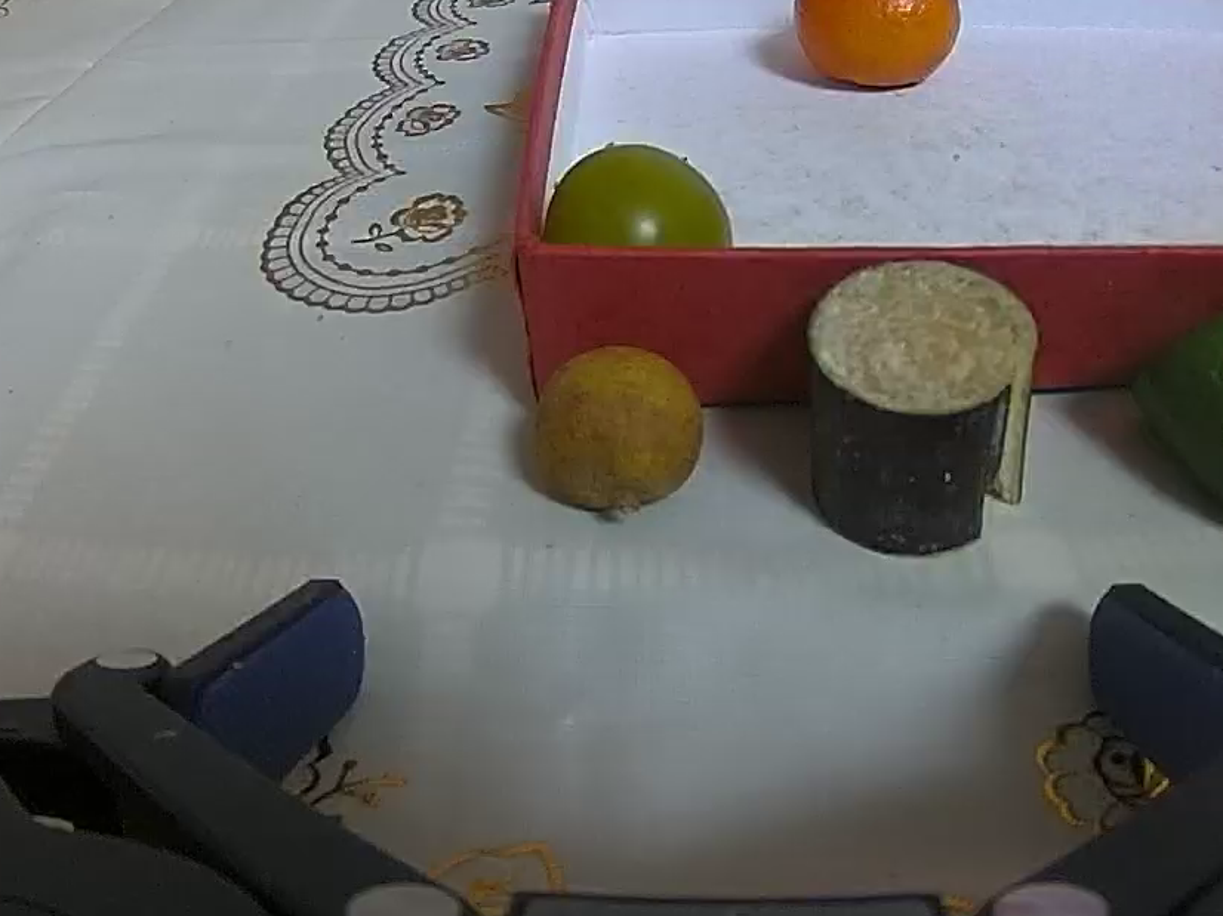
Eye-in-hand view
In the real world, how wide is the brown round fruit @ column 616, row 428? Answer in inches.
1.1 inches.
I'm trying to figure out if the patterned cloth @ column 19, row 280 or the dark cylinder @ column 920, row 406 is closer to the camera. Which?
The dark cylinder.
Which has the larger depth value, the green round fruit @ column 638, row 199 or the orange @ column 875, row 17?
The orange.
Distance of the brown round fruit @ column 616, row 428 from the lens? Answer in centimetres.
16.7 centimetres.
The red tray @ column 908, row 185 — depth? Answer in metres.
0.261 metres.
